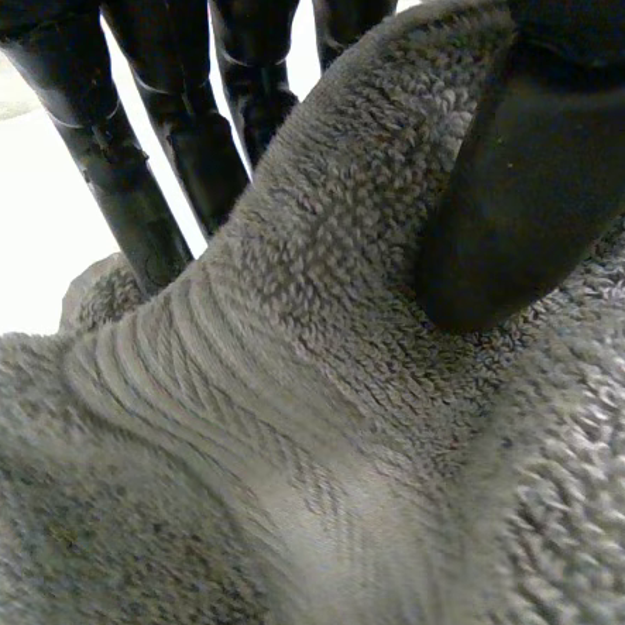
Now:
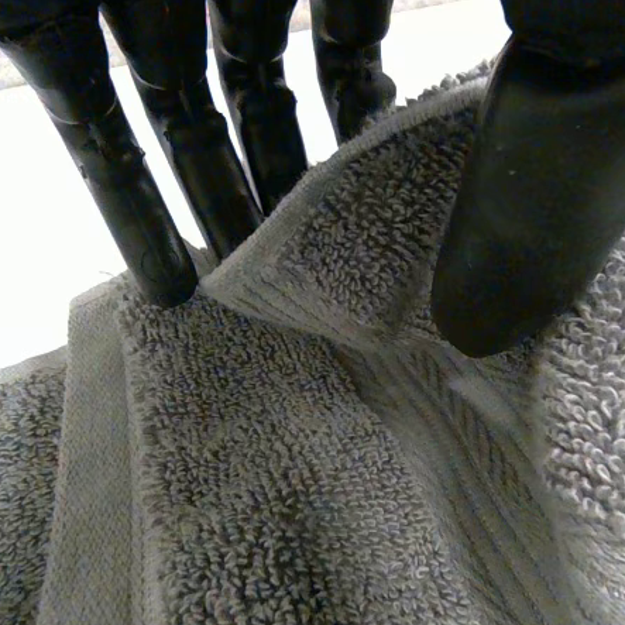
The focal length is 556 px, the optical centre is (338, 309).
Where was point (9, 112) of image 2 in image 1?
out of view
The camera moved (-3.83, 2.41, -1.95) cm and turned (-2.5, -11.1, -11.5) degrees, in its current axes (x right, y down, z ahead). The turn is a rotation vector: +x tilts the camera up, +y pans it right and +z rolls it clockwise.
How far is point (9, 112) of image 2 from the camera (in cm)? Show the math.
Same point in image 1: out of view, so can't triangulate
Estimated depth ≈ 47.6 cm
